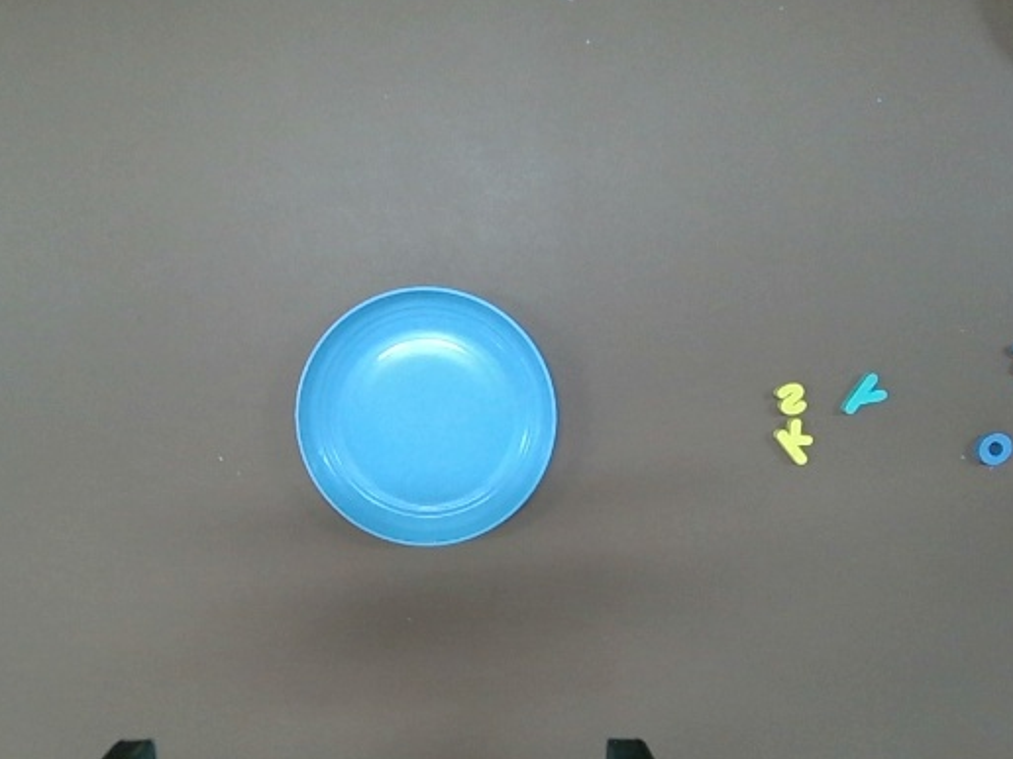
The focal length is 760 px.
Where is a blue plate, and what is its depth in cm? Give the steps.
Location: (428, 403)
Endpoints: (297, 415), (554, 415)
Span in the image = 554 - 297 = 257 px
Actual span ~ 19.7 cm
Distance from the camera = focal length * actual span / span in the image = 760 * 19.7 / 257 = 58.3 cm
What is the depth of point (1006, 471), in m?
0.59
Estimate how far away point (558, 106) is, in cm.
55.4
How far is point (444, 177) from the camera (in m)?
0.57
